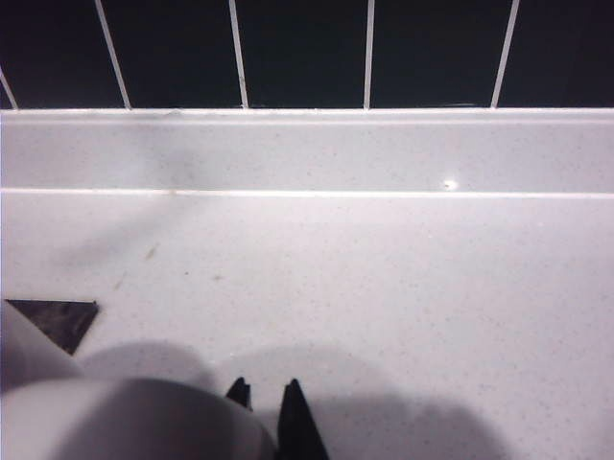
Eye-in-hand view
How far away does the point at (553, 310) sit from the point where this was shot?
A) 8.4 in B) 16.3 in
=> A) 8.4 in
Work out how far the point at (188, 288) is from the point at (579, 62).
A) 10.0 in B) 14.4 in C) 6.9 in D) 20.7 in
=> A) 10.0 in
Is the point at (21, 130) more remote from the camera than the point at (564, 35)?
A) Yes B) No
=> A) Yes
